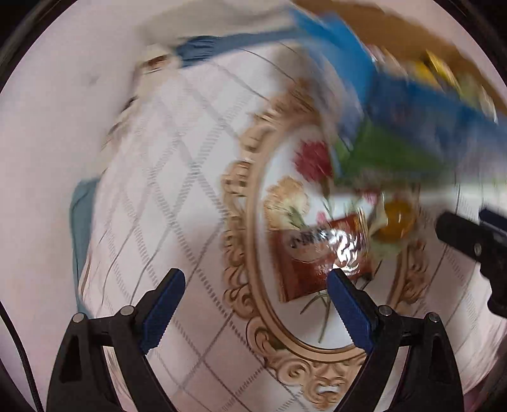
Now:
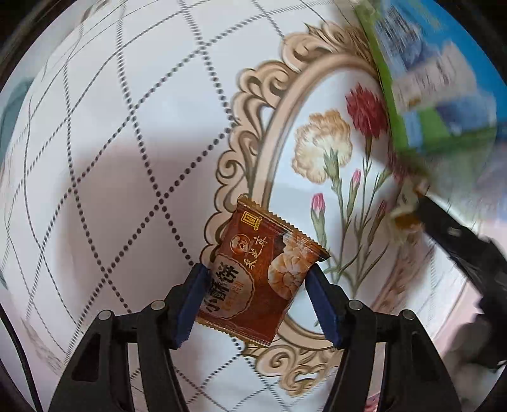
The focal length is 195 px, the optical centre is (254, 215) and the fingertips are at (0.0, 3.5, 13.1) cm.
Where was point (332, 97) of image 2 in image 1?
[281, 166]
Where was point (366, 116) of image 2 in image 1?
[316, 164]
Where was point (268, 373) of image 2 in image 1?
[290, 383]
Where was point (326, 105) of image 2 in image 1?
[278, 176]
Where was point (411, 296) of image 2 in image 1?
[429, 303]
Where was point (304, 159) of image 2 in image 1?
[273, 222]
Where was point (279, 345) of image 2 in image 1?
[293, 359]
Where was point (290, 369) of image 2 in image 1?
[309, 380]
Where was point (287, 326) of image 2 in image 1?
[294, 343]
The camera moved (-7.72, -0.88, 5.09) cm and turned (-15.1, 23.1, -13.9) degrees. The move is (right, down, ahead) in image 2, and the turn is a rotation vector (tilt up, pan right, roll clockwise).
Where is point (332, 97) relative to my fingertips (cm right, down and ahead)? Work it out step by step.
Same point in image 1: (281, 166)
Lens distortion: too large to triangulate
Estimated depth ≈ 11.2 cm
Right of the camera ≈ 5.5 cm
Down from the camera ≈ -8.4 cm
Offset = (right, down, depth) - fingertips = (5.5, -8.4, 11.2) - (0.0, 3.5, 13.1) = (5.5, -11.9, -1.9) cm
Is that point where the fingertips would close? no
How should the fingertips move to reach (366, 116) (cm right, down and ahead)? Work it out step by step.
Same point in image 1: (316, 164)
Lens distortion: too large to triangulate
Estimated depth ≈ 12.0 cm
Right of the camera ≈ 8.8 cm
Down from the camera ≈ -7.7 cm
Offset = (right, down, depth) - fingertips = (8.8, -7.7, 12.0) - (0.0, 3.5, 13.1) = (8.8, -11.2, -1.1) cm
Is that point where the fingertips would close? no
